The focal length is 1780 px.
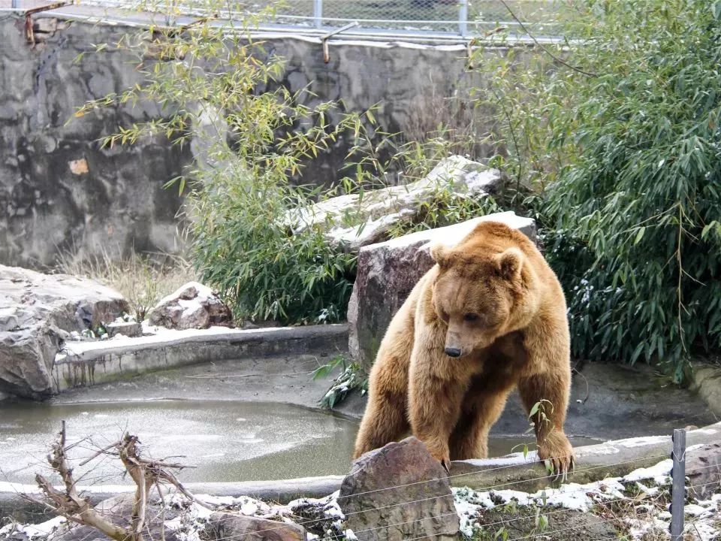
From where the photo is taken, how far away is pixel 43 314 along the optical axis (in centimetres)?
1497

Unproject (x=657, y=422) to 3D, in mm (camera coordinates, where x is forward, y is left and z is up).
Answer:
(12549, -2089, -1070)

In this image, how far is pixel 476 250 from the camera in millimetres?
7786

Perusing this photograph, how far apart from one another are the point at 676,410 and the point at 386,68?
40.3 ft

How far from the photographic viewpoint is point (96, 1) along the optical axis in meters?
22.5

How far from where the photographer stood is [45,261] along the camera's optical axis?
2407 cm

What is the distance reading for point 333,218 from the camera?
1676 centimetres

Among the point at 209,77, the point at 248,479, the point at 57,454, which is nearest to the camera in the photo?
the point at 57,454

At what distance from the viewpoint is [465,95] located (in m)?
23.0

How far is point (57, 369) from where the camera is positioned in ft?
48.2

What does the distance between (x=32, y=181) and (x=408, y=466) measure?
17.4 meters

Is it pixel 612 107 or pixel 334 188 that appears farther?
pixel 334 188

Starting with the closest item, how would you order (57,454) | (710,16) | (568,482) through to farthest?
(57,454) → (568,482) → (710,16)

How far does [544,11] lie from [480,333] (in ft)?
40.9

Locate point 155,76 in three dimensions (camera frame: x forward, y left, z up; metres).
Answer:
(17.50, 2.02, 1.91)

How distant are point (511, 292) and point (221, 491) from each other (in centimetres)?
153

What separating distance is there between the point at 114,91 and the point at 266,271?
8.04 meters

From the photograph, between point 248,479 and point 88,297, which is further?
point 88,297

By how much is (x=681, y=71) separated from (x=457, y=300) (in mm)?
5480

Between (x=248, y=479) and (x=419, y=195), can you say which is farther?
(x=419, y=195)

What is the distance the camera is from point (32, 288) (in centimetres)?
1635

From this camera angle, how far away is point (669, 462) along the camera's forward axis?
8724 millimetres

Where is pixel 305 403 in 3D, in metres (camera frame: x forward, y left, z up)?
(14.71, 0.46, -1.09)
